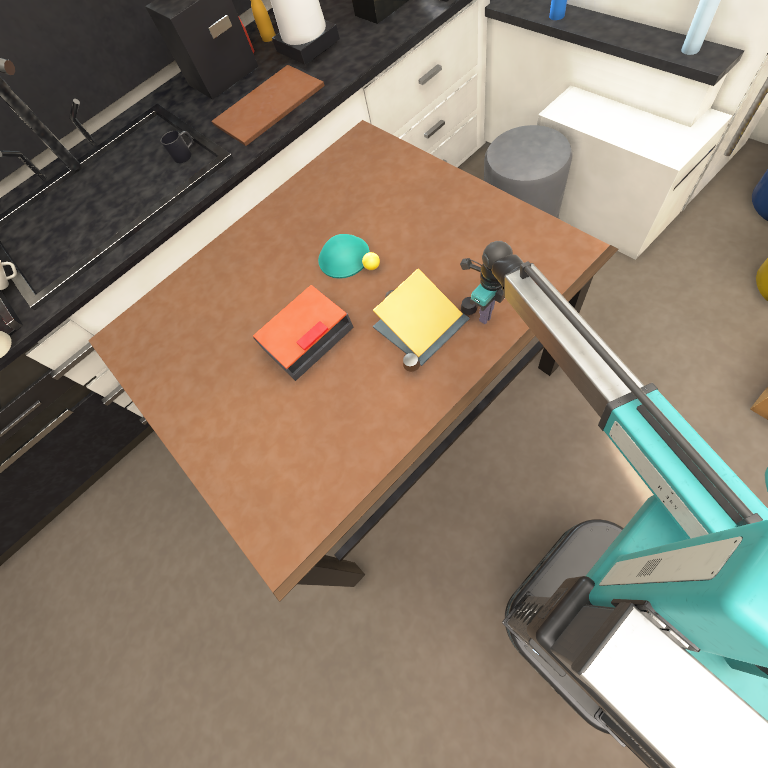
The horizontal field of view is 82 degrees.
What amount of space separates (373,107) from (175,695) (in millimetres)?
2726

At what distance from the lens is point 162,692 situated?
1828mm

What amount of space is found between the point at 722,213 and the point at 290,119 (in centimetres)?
225.8

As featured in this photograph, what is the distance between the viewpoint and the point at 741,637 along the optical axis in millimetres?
373

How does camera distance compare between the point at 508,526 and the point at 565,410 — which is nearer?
the point at 508,526

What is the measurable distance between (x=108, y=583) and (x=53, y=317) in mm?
1281

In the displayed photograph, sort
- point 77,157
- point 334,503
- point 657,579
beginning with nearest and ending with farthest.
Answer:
1. point 657,579
2. point 334,503
3. point 77,157

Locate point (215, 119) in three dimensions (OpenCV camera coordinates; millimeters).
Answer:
(-737, -1156, 1911)

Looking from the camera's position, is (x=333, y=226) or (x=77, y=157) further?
(x=77, y=157)

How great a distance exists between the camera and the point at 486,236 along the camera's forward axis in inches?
59.26

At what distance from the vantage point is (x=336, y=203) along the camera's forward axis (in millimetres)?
1707

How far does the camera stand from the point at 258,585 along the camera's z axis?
1.943 meters

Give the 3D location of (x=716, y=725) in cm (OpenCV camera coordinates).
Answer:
(36.3, 37.2, 47.7)

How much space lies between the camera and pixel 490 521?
188.3 cm

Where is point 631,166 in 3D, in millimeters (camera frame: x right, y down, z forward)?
(1105, -971, 1953)

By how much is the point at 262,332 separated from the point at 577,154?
177.3 cm

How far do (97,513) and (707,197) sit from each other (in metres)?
3.645

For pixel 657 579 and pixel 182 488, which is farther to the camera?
pixel 182 488

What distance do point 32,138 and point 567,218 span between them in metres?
2.698

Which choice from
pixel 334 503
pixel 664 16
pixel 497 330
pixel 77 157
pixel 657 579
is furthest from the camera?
pixel 77 157

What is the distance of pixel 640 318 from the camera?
215.7 cm

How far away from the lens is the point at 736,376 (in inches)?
77.02

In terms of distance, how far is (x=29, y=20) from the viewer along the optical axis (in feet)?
5.925
